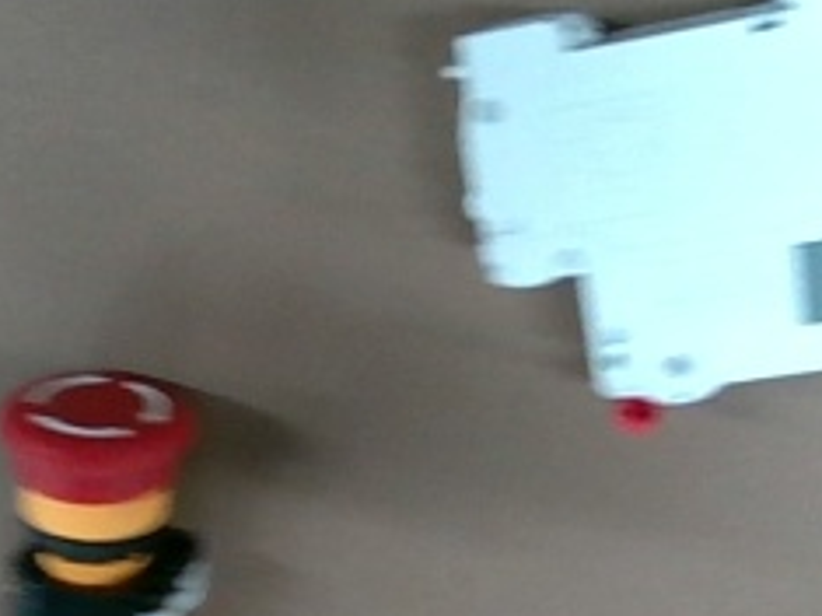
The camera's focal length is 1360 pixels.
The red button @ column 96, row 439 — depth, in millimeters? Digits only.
266
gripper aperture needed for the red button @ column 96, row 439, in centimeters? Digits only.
3.8
